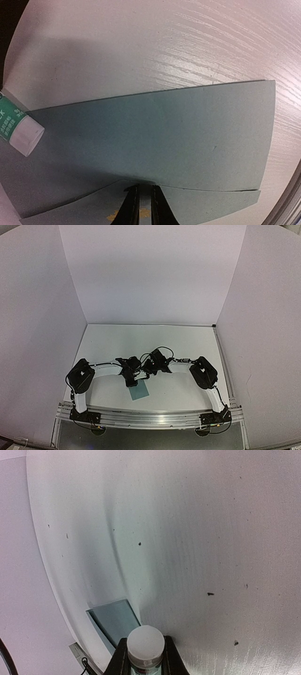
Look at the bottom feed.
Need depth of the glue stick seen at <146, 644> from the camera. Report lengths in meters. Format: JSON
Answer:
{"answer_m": 0.069}
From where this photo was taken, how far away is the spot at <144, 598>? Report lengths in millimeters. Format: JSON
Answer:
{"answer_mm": 96}
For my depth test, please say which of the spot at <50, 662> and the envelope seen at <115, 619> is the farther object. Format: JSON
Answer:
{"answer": "spot at <50, 662>"}
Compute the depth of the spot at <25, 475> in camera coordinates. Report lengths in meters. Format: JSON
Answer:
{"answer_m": 0.396}
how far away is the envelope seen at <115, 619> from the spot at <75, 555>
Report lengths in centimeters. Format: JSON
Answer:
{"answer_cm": 8.5}
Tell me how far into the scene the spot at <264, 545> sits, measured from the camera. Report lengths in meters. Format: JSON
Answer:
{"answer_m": 0.041}
